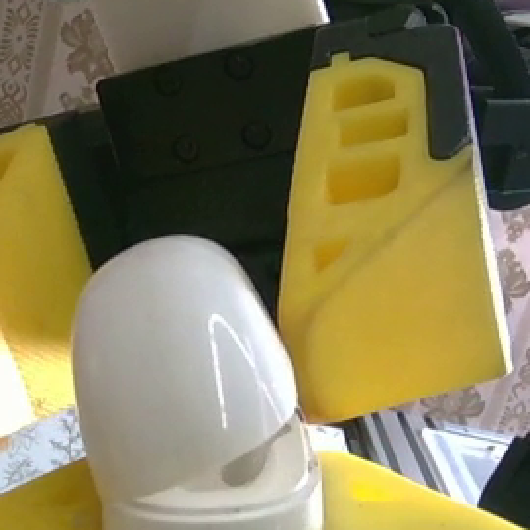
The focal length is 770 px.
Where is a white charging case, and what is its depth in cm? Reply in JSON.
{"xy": [197, 405], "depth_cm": 6.6}
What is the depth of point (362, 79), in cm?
12.7
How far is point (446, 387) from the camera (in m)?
0.098
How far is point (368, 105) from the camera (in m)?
0.120
